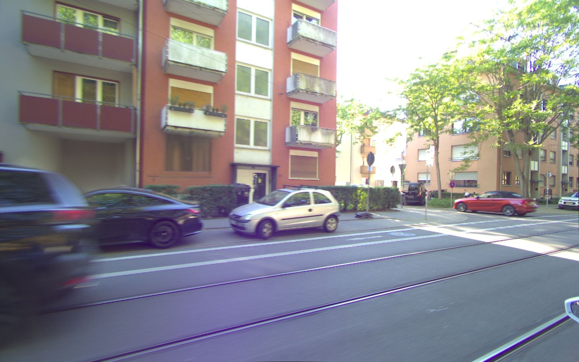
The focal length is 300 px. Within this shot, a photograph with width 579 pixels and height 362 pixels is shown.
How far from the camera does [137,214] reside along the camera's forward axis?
342 centimetres

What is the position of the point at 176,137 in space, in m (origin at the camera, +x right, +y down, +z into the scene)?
(-5.46, -2.11, 14.13)

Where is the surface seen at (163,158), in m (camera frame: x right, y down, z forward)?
(-5.95, -1.09, 13.78)

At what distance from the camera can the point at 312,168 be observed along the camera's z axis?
1826 cm

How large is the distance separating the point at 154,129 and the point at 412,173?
3263 centimetres

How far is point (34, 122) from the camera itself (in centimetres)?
1111

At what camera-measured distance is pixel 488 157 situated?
30273 mm

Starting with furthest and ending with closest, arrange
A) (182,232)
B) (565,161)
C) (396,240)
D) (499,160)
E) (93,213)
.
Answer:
(565,161) → (499,160) → (396,240) → (182,232) → (93,213)

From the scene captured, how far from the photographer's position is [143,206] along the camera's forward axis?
3505mm

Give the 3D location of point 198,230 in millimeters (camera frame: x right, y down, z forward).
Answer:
(-2891, 1426, 9227)

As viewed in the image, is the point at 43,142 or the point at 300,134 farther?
the point at 300,134

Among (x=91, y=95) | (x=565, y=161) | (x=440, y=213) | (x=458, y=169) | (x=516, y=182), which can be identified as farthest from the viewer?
(x=565, y=161)

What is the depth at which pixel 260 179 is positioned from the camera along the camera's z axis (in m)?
17.6

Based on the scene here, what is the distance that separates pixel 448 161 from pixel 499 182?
17.3 ft

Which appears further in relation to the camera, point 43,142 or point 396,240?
point 43,142

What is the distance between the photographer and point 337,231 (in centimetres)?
955

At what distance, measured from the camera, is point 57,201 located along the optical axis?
9.64 feet

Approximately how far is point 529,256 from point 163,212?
28.0 feet

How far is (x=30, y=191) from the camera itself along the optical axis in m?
2.91

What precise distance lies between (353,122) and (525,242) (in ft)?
120

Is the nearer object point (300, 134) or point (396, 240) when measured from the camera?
point (396, 240)

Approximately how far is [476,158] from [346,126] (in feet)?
48.5

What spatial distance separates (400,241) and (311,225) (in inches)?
139
